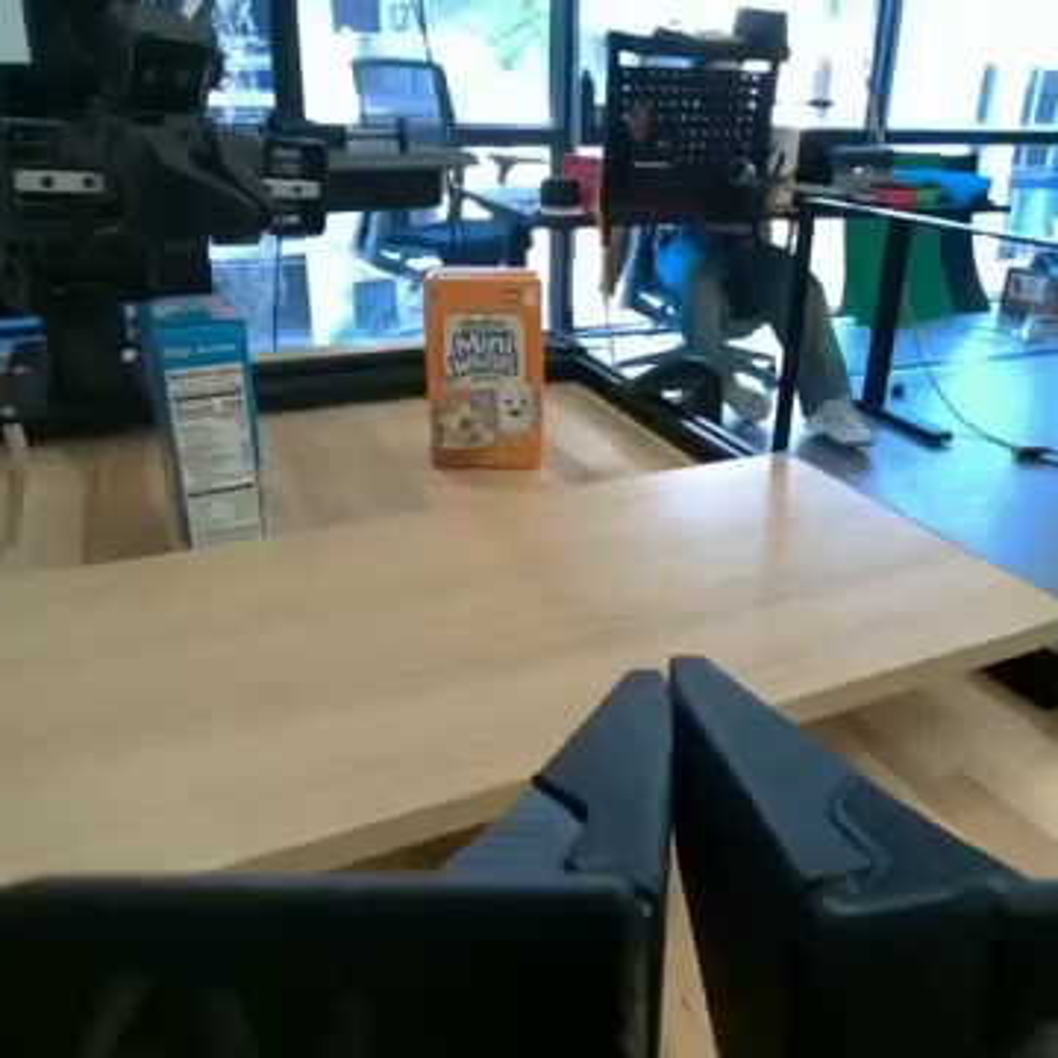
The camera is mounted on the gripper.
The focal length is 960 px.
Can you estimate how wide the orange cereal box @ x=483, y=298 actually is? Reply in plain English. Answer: The orange cereal box @ x=483, y=298 has a width of 7.2 cm.
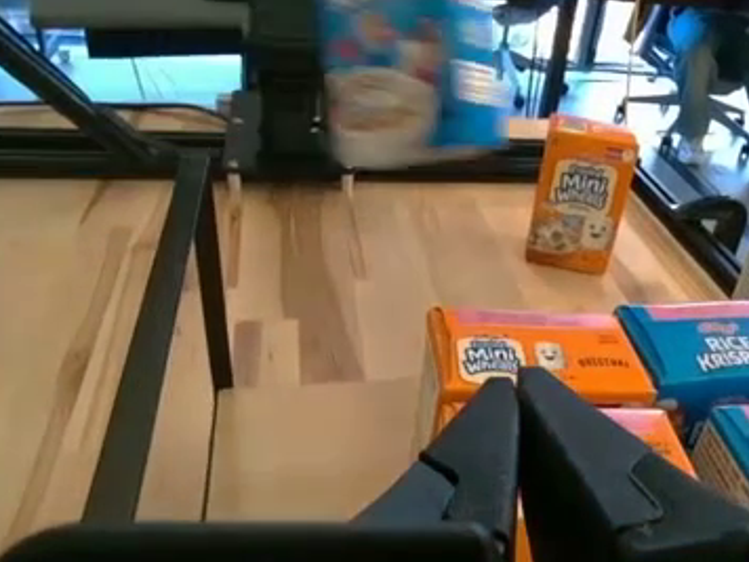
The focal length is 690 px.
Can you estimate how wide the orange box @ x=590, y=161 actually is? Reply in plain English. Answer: The orange box @ x=590, y=161 has a width of 7.4 cm.
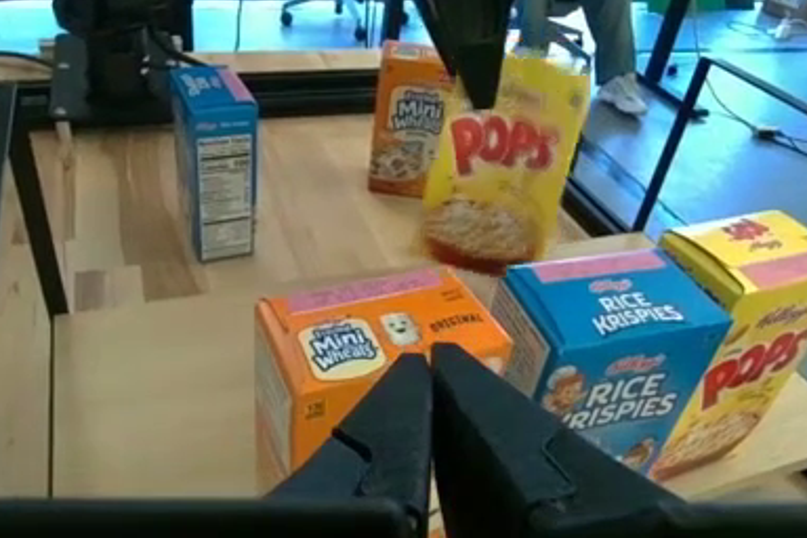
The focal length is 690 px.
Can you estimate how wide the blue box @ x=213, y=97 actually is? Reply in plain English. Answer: The blue box @ x=213, y=97 has a width of 5.1 cm.
